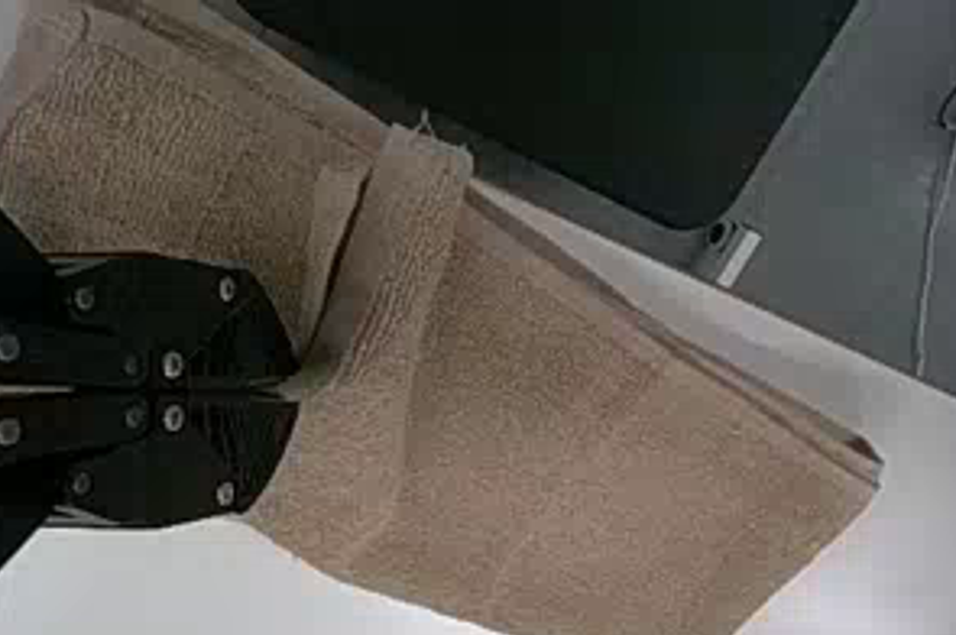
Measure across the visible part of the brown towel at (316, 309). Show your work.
True size ~ 38.8 cm
Endpoints: (3, 81), (744, 621)
Apparent size = sqrt((744 - 3)**2 + (621 - 81)**2) = 917 px
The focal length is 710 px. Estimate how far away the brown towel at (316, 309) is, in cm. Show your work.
Distance = focal length * true size / apparent size = 710 * 38.8 / 917 = 30.0 cm
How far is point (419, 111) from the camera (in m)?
1.000
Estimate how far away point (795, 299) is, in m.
1.367
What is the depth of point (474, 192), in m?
0.259
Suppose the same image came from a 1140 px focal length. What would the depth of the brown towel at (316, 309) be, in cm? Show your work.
Distance = focal length * true size / apparent size = 1140 * 38.8 / 917 = 48.2 cm
